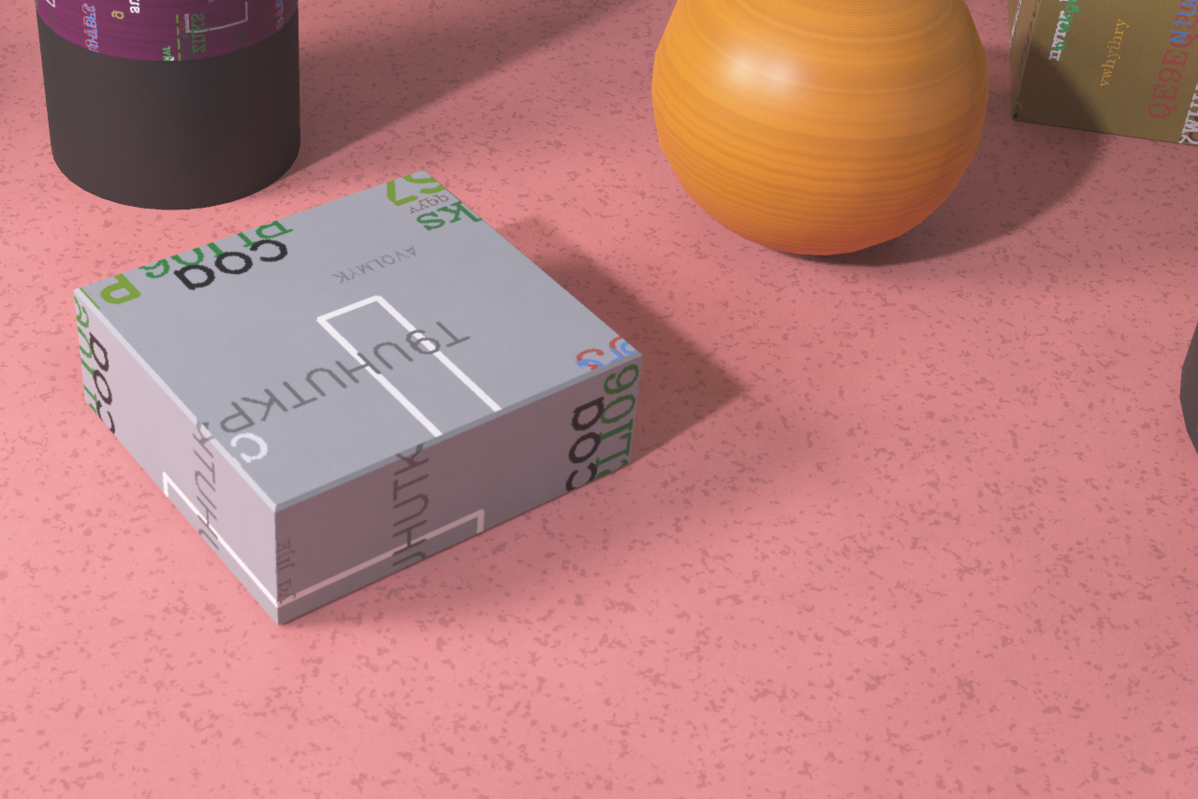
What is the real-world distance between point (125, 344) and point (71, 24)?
0.10 metres

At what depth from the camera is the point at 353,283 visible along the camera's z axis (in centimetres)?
40.7

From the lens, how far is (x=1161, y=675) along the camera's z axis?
0.38m

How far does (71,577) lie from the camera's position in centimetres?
37.9

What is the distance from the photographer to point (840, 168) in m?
0.44

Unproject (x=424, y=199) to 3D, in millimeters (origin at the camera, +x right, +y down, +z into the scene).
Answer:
(-37, -43, 432)

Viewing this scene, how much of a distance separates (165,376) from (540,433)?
0.236 feet

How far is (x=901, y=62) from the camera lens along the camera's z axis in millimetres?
433

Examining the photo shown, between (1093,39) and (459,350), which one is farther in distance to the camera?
(1093,39)

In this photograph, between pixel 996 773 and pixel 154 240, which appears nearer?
pixel 996 773

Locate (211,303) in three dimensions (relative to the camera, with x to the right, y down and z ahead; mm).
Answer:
(-76, -19, 398)

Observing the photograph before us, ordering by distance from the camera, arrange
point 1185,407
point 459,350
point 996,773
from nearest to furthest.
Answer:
point 996,773 → point 459,350 → point 1185,407

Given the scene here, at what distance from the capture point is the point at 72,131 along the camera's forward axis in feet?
1.53

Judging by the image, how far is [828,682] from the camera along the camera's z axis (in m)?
0.37

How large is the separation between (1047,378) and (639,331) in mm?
92

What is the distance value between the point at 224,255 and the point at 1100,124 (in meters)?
0.24

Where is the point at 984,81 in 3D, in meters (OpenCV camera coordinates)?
(0.087, -0.071, 0.454)

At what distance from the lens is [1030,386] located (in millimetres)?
448

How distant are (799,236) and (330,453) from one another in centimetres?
13.6

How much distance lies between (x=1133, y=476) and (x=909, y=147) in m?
0.09

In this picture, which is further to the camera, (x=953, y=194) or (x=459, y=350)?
(x=953, y=194)

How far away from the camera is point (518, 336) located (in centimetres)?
39.8

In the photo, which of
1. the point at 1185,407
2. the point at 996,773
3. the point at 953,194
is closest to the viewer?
the point at 996,773
